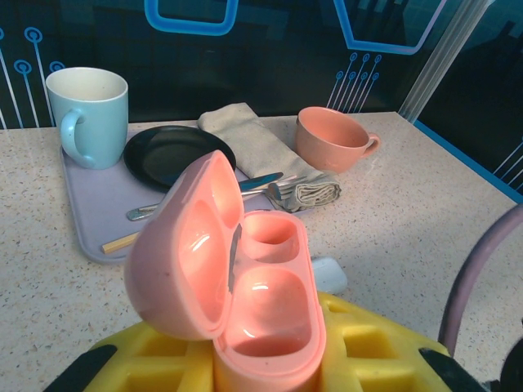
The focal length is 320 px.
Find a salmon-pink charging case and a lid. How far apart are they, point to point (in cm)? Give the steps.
Salmon-pink charging case: at (253, 302), depth ≈ 6.9 cm
Lid: at (178, 265), depth ≈ 5.3 cm
Offset across the image ≈ 1.7 cm
Depth offset = 6.9 - 5.3 = 1.6 cm
Total distance = √(offset across the image² + depth offset²) = √(1.7² + 1.6²) = 2.3 cm
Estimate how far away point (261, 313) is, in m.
0.07
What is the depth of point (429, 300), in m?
0.39
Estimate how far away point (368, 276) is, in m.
0.39
